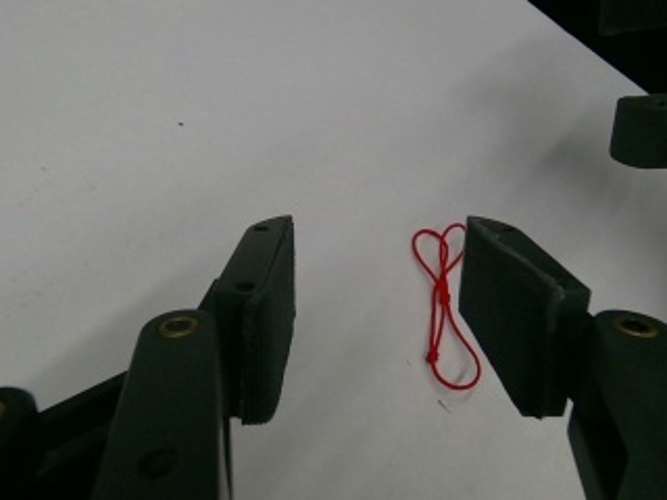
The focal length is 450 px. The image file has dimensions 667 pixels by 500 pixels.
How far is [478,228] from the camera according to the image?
0.322ft

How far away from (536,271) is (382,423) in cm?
9.1

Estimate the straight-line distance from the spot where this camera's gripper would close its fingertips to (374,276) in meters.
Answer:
0.065

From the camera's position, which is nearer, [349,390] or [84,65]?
[349,390]

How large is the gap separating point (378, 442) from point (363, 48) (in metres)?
0.193

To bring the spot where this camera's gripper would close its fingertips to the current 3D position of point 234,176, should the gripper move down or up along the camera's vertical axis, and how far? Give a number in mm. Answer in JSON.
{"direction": "up", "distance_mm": 31}

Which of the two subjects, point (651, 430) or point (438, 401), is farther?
point (438, 401)

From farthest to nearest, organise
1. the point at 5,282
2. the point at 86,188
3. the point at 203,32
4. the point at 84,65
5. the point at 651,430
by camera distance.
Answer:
the point at 203,32 > the point at 84,65 > the point at 86,188 > the point at 5,282 > the point at 651,430

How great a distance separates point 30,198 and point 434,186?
157 millimetres

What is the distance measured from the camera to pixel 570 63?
29.9 centimetres

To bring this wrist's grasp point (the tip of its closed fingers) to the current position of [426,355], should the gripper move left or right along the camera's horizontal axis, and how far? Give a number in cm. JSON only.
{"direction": "right", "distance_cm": 2.1}

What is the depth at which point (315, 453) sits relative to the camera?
0.139 m

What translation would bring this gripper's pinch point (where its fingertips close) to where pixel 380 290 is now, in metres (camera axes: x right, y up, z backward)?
(0.005, -0.014, -0.062)

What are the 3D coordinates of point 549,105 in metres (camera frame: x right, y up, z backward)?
(0.131, 0.088, -0.268)

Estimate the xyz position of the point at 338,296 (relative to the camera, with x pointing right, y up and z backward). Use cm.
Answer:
(0.2, -1.7, -16.7)

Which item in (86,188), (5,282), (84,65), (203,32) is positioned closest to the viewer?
(5,282)

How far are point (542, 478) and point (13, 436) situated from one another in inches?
6.44

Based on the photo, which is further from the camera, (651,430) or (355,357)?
(355,357)

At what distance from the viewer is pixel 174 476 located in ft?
0.157

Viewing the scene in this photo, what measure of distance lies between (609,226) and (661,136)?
0.350ft

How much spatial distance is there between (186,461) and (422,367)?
12.6 centimetres

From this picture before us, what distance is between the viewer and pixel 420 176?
20.8cm

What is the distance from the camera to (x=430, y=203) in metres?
0.202

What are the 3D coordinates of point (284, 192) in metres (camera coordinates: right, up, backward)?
(-0.019, 0.023, -0.181)

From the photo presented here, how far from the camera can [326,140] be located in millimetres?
201

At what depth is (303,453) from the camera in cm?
13.8

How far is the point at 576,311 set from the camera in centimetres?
7.4
